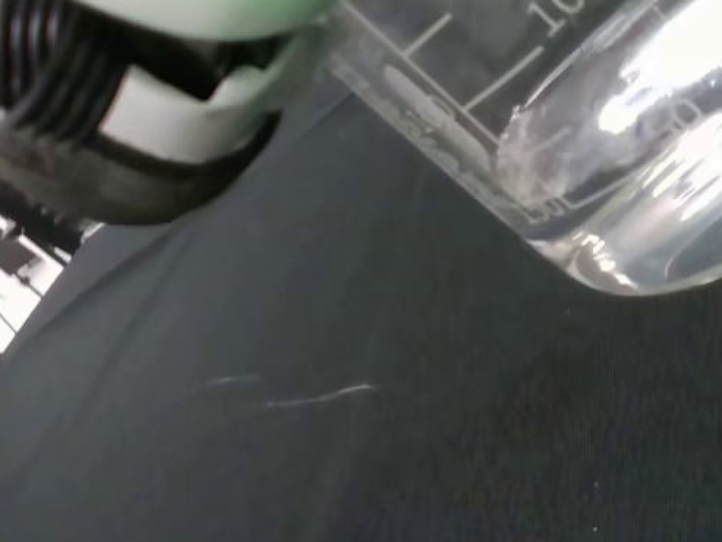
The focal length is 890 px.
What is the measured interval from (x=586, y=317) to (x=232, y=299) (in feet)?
0.742

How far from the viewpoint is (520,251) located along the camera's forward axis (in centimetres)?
26.0

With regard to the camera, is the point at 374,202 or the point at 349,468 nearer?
the point at 349,468

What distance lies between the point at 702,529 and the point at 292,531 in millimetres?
120

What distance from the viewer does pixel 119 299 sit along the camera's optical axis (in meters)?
0.568

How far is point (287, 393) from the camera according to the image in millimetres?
303

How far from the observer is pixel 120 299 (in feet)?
1.852

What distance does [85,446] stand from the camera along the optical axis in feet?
1.355

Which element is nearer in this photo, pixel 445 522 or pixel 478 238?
pixel 445 522

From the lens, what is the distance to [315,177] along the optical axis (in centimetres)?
45.4

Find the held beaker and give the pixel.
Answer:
(623, 110)

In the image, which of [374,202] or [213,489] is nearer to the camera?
[213,489]

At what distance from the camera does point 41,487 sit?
417 mm

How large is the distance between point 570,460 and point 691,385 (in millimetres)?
29

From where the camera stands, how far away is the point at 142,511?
31.9cm

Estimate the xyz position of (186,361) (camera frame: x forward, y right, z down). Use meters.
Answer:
(0.397, -0.077, 0.040)

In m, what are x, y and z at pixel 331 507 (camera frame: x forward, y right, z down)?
(0.237, -0.008, 0.063)

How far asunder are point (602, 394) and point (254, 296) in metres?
0.225
